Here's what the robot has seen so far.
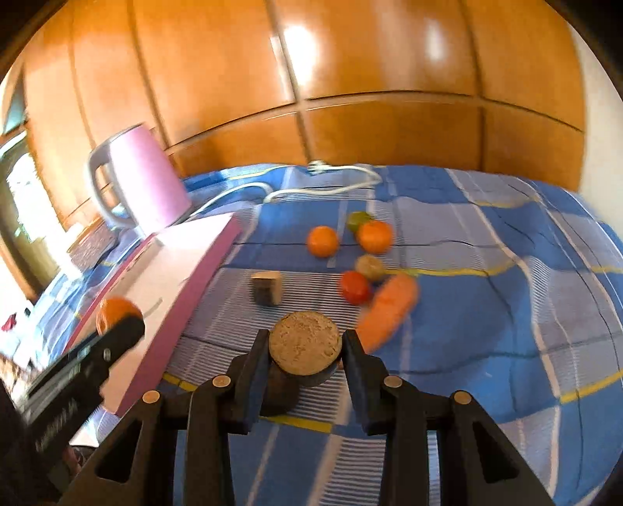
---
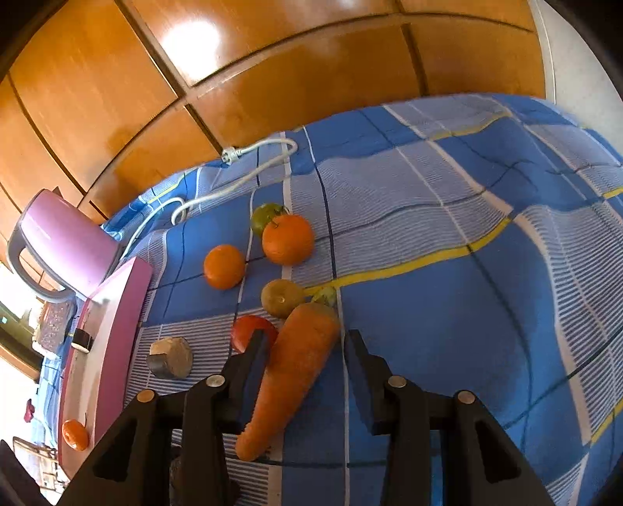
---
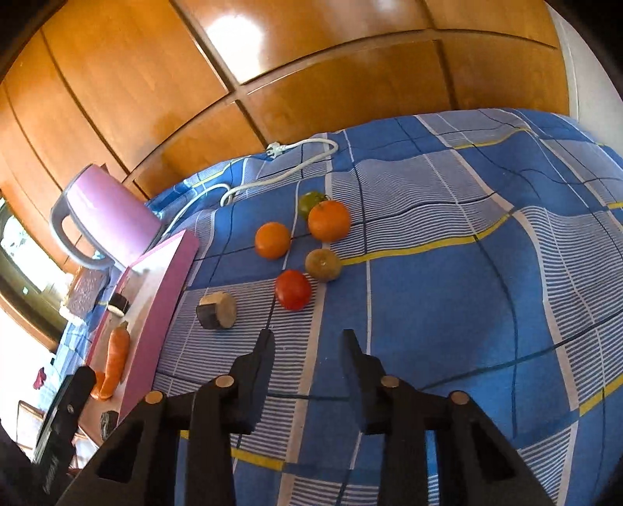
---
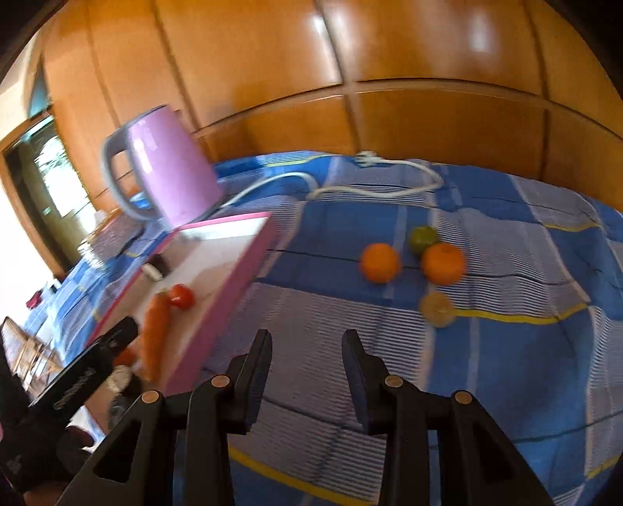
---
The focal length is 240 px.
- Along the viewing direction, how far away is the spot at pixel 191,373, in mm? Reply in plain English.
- Looks like 167mm.
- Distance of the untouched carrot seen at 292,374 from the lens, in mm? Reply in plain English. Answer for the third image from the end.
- 104mm from the camera.
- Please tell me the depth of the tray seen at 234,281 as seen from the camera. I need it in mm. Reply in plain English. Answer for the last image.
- Depth: 221mm.
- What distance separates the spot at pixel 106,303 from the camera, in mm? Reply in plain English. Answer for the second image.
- The depth is 287mm.
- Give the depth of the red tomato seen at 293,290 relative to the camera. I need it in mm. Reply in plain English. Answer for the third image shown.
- 172mm from the camera.
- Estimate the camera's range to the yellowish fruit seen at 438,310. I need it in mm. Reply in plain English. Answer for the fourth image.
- Somewhere near 155mm.
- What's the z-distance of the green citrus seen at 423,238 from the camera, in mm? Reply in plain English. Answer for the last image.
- 208mm from the camera.
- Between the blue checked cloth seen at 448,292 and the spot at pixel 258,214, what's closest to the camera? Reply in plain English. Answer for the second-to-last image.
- It looks like the blue checked cloth seen at 448,292 is nearer.
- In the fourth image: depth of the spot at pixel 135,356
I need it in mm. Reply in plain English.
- 206mm or so.
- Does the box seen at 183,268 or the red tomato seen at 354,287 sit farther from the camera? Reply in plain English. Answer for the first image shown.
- The box is more distant.
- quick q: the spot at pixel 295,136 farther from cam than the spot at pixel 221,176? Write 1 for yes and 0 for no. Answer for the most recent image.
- 0
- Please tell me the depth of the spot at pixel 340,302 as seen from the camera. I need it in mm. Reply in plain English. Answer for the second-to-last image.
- 173mm.
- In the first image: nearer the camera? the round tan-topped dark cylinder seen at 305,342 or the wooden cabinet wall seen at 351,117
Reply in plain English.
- The round tan-topped dark cylinder, I think.
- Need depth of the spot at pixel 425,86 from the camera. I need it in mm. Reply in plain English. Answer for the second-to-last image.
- Estimated at 299mm.
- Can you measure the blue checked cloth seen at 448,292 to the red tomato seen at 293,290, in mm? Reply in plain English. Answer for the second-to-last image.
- It comes to 109mm.
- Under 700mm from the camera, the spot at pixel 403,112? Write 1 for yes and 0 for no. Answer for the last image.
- 1
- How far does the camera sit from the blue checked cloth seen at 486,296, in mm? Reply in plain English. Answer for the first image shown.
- Roughly 174mm from the viewpoint.
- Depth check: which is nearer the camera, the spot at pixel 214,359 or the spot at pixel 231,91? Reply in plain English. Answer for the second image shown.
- The spot at pixel 214,359 is the nearer one.
